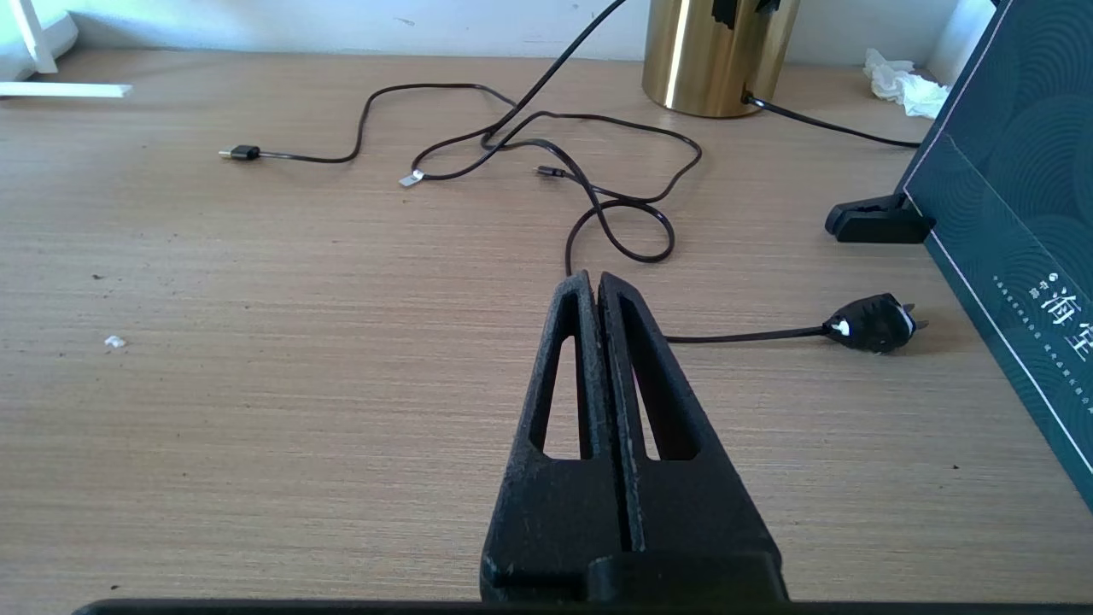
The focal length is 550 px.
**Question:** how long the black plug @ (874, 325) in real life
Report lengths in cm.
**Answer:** 4.5 cm

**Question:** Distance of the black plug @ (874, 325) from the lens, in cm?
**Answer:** 30.1 cm

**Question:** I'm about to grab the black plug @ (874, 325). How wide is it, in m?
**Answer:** 0.032 m

